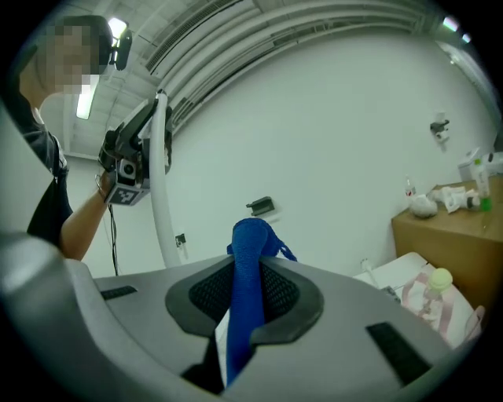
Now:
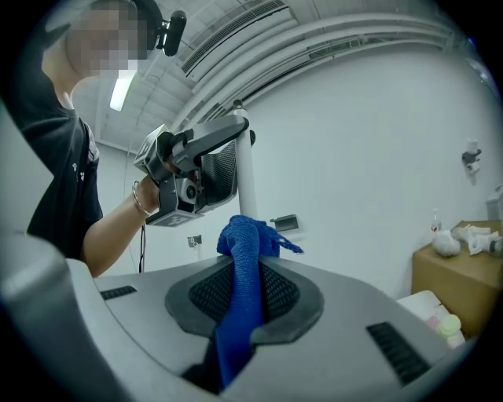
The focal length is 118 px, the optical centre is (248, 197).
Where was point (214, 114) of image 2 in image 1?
[182, 109]
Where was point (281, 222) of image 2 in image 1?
[257, 206]
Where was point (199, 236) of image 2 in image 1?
[182, 235]
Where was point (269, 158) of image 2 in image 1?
[239, 146]
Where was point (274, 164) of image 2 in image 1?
[244, 150]
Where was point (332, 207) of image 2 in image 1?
[304, 184]
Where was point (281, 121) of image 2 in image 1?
[248, 108]
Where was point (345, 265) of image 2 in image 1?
[324, 238]
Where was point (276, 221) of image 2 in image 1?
[252, 206]
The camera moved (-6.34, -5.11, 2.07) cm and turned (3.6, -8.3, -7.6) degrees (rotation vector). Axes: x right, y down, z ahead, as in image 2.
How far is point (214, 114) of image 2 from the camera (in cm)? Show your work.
In image 1: (182, 109)
Lens distortion: too large to triangulate
Depth by eye ≈ 143.6 cm
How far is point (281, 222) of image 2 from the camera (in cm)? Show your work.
In image 1: (257, 206)
Lens distortion: small
Corrected for the turn = (257, 206) rotated by (-3.6, 8.3, 7.6) degrees = (273, 216)
Shift in x = 273 − 281 = -8 px, too small to triangulate
Depth by eye ≈ 81.4 cm
